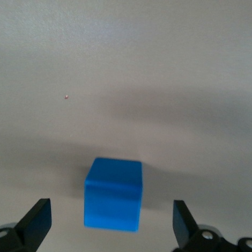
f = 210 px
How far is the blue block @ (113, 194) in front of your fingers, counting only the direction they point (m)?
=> 0.013
